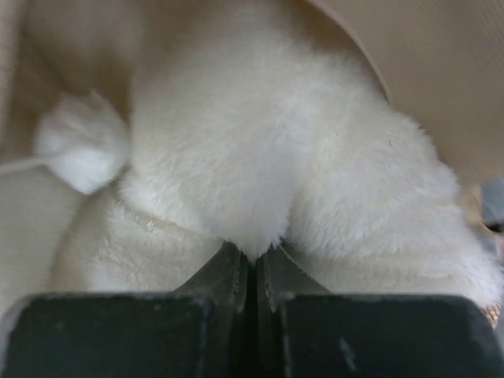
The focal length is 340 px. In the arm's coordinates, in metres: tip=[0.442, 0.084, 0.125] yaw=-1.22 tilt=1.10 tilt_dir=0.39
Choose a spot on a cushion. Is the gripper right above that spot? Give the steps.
Cushion: at (240, 173)
Where the gripper would land: (253, 229)
Gap right in the image ≈ -0.001 m
Gap up in the image ≈ 0.015 m
Image right, in the arm's axes = (cos(yaw), sin(yaw)) = (cos(-1.22), sin(-1.22)) = (0.344, -0.939)
Image up, in the arm's axes = (-sin(yaw), cos(yaw)) = (0.939, 0.344)
Move = gap right * image right + gap up * image up = -0.001 * (0.344, -0.939) + 0.015 * (0.939, 0.344) = (0.014, 0.006) m
Target = tip + move = (0.442, 0.084) + (0.014, 0.006) = (0.456, 0.090) m
Distance to move = sqrt(0.014^2 + 0.006^2) = 0.015 m
Lined up (within 0.02 m)? 0.015 < 0.02, so yes
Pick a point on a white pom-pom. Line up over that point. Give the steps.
White pom-pom: at (83, 150)
Where the gripper would land: (253, 229)
Gap right in the image ≈ -0.061 m
Gap up in the image ≈ 0.028 m
Image right, in the arm's axes = (cos(yaw), sin(yaw)) = (cos(-1.22), sin(-1.22)) = (0.344, -0.939)
Image up, in the arm's axes = (-sin(yaw), cos(yaw)) = (0.939, 0.344)
Move = gap right * image right + gap up * image up = -0.061 * (0.344, -0.939) + 0.028 * (0.939, 0.344) = (0.005, 0.067) m
Target = tip + move = (0.442, 0.084) + (0.005, 0.067) = (0.447, 0.151) m
Distance to move = sqrt(0.005^2 + 0.067^2) = 0.067 m
Lined up before moving (within 0.02 m)? 0.067 >= 0.02, so no
